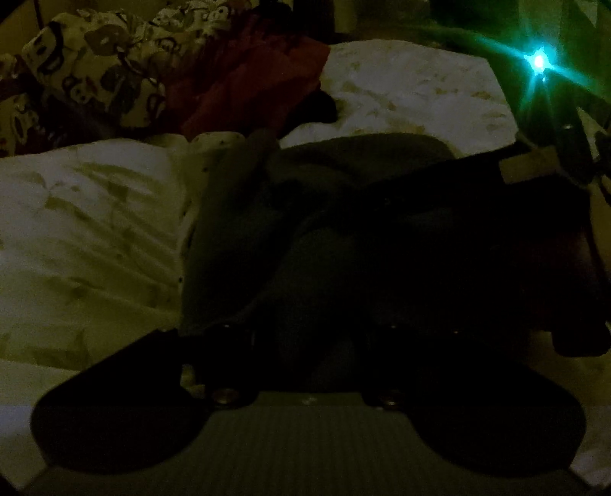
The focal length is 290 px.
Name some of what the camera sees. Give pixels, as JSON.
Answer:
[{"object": "dark garment", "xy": [324, 236]}, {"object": "bright teal light", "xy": [538, 61]}, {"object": "pale bedspread", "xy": [88, 236]}]

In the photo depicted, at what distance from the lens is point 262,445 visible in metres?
0.047

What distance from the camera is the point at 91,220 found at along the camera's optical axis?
150mm

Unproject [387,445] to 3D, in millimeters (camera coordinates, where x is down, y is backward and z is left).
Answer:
(39, -46, -17)

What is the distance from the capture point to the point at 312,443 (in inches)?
1.87

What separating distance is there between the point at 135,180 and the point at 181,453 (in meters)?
0.225

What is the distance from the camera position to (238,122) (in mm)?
337

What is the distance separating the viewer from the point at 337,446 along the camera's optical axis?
4.6 centimetres

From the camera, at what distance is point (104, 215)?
161 millimetres

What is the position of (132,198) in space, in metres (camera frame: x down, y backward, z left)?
(-0.041, -0.192, 0.134)

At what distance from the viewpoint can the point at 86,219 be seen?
0.481ft

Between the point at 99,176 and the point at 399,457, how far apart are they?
0.834 ft

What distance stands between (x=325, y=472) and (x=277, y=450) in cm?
1.1

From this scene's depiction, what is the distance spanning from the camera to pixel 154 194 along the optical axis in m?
0.210

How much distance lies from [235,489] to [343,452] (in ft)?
0.072
